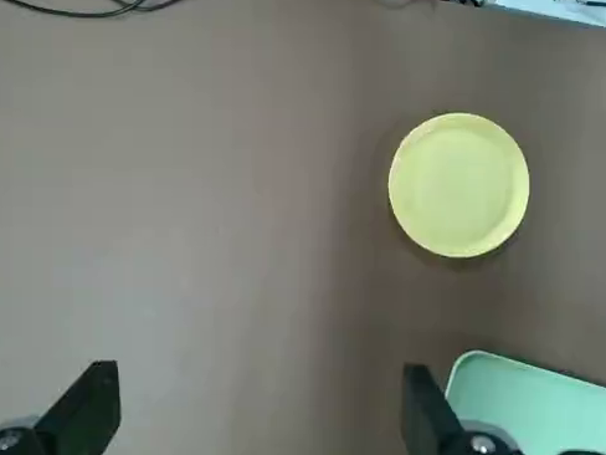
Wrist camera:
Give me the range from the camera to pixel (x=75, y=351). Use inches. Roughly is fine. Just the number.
24
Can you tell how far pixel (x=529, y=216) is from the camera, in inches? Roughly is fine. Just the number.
26
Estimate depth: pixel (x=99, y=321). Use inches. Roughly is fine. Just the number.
24
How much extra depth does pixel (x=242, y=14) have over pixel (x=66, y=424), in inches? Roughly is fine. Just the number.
20
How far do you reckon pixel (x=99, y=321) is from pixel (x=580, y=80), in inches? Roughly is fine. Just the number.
28
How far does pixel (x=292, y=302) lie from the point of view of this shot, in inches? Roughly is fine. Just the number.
25
